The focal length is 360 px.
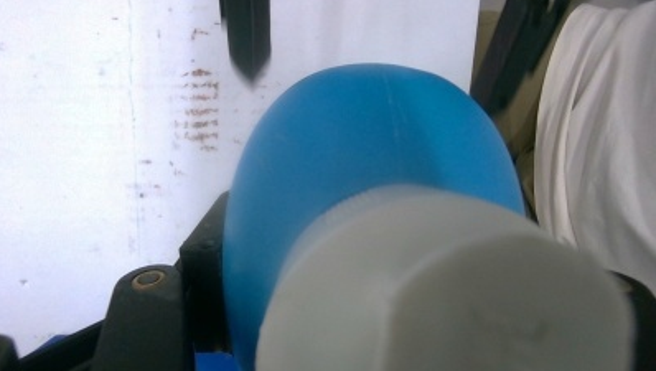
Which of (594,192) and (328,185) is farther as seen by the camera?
(594,192)

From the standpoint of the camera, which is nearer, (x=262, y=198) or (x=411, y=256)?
(x=411, y=256)

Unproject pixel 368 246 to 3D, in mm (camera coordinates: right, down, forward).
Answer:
(7, 11, 65)

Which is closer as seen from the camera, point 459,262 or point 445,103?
point 459,262

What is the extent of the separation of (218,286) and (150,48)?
0.966 ft

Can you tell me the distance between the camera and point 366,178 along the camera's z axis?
0.081 m

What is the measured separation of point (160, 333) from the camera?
64 mm

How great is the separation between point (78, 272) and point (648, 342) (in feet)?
1.343

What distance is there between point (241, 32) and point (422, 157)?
0.291 feet

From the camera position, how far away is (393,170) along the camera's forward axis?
81mm

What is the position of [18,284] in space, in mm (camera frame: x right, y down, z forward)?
(-301, 97, 339)

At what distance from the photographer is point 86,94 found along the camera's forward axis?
12.35 inches

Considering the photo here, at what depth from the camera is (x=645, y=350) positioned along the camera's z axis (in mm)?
63

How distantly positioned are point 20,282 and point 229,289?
0.381m

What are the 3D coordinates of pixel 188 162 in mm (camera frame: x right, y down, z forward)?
(-127, -21, 324)

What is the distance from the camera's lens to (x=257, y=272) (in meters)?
0.082

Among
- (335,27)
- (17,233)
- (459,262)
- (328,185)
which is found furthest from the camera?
(17,233)

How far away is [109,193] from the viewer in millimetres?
327

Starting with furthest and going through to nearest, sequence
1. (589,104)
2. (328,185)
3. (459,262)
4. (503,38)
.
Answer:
(589,104) > (503,38) > (328,185) > (459,262)

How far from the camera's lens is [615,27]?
0.361m

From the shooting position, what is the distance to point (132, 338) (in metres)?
0.062

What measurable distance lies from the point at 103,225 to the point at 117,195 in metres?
0.033

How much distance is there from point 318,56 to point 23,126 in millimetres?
274
